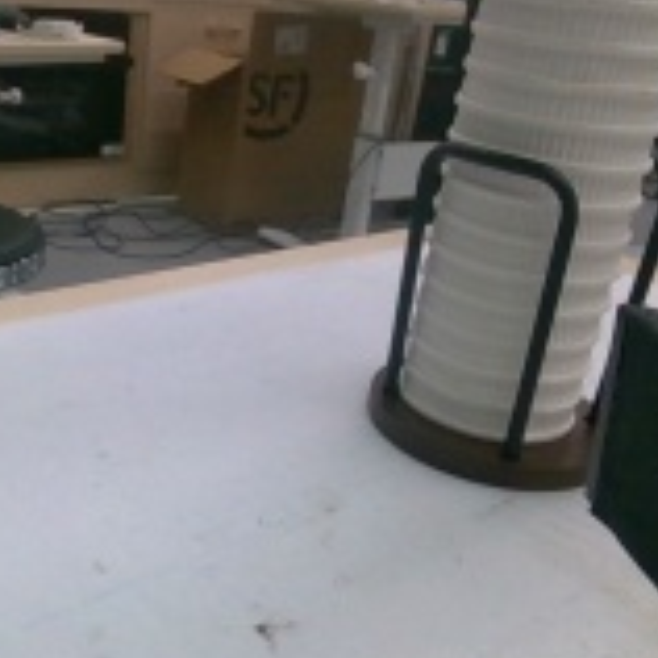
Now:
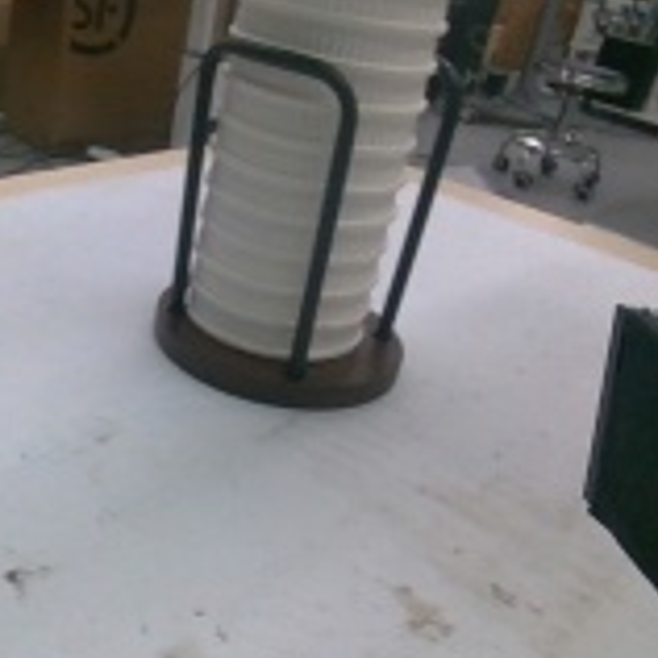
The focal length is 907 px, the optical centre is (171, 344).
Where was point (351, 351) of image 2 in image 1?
[565, 435]
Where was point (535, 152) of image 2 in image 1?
out of view
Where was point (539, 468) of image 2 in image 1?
out of view
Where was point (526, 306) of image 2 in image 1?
out of view
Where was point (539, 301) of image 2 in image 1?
out of view
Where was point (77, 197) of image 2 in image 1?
[282, 283]
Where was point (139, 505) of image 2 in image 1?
[370, 573]
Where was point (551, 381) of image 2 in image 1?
out of view
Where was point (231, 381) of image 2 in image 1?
[447, 460]
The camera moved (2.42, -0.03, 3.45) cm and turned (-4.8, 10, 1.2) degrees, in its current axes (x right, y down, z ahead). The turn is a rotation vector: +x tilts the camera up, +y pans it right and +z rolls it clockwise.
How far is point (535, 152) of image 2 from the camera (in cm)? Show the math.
In image 1: out of view, so can't triangulate
Depth by eye ≈ 331.8 cm
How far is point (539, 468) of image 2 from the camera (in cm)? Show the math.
In image 1: out of view, so can't triangulate
Depth by eye ≈ 34.0 cm
